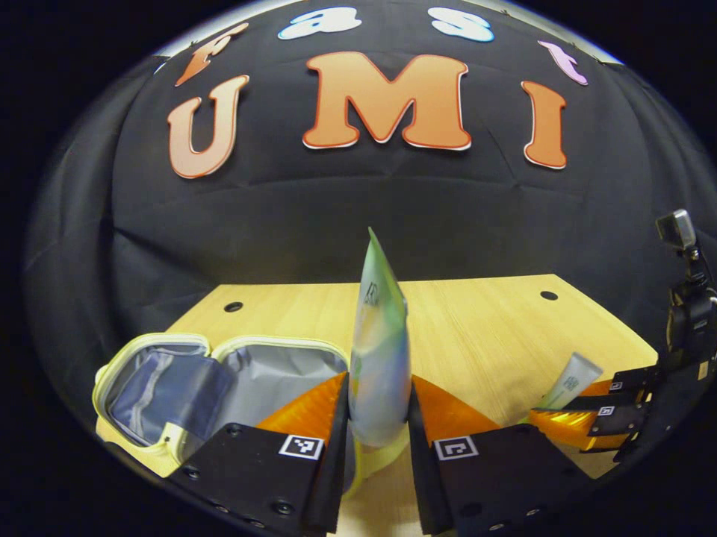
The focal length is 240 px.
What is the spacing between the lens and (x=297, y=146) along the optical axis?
0.495 m

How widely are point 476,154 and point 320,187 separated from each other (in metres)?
0.402

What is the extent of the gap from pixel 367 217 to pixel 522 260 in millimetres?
497

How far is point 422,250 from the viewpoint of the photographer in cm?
61.9

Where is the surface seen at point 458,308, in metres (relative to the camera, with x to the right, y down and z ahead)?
(0.235, 0.108, 0.524)

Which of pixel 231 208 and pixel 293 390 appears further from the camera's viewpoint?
pixel 231 208

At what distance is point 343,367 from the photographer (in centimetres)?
33.6

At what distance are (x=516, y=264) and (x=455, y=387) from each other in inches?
20.15

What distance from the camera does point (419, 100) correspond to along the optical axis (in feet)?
1.353

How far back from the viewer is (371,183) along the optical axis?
1.772 ft

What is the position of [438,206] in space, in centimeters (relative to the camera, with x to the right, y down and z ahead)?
(19.7, -18.0, 55.9)

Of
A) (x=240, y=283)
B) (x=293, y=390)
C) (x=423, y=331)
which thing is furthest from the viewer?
(x=240, y=283)

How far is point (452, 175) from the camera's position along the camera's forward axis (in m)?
0.517

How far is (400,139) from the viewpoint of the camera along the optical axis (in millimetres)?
480

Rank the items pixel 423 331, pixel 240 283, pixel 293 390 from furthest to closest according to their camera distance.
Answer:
1. pixel 240 283
2. pixel 423 331
3. pixel 293 390

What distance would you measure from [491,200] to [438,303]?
342 millimetres

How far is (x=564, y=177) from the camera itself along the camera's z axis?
1.440ft

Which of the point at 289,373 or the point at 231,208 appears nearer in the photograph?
the point at 289,373

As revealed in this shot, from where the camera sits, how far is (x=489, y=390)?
29.0 cm

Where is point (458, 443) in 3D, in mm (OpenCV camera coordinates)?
(34, 71, 57)

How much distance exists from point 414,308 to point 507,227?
14.78 inches

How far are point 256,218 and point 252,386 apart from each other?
46.4cm

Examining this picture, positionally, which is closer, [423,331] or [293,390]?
[293,390]
